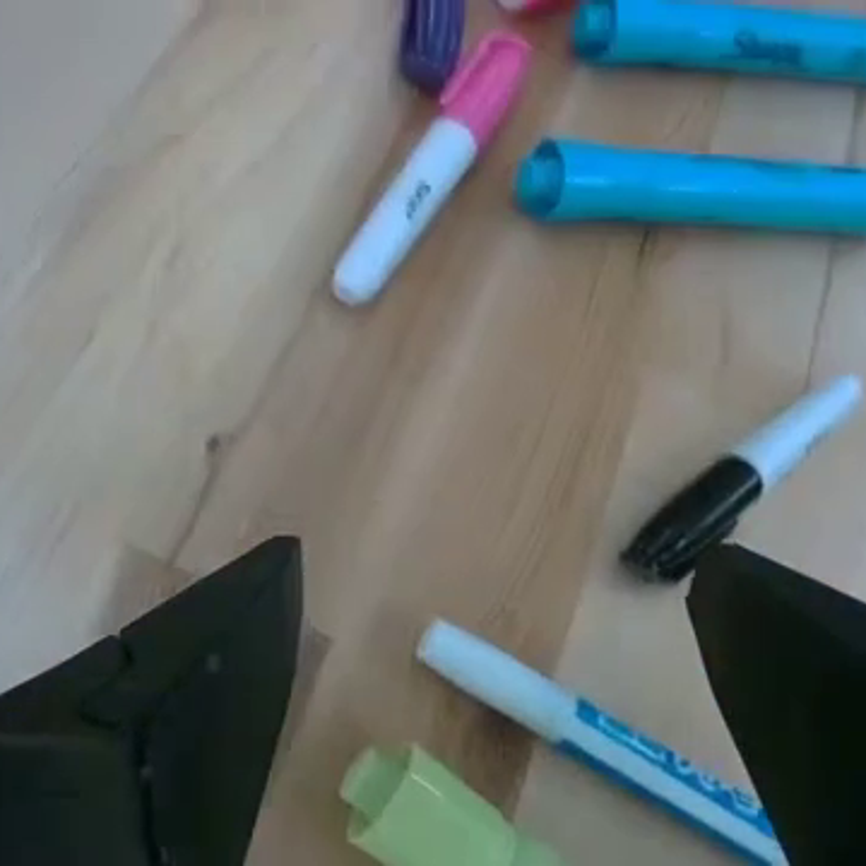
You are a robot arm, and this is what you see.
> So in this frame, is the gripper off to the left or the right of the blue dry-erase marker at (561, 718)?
Left
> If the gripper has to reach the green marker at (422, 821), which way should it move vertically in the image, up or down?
Down
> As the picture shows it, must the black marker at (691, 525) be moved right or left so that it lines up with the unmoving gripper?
Left
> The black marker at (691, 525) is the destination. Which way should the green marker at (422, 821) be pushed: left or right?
Right
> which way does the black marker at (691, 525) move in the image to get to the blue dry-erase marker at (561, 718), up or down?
Down
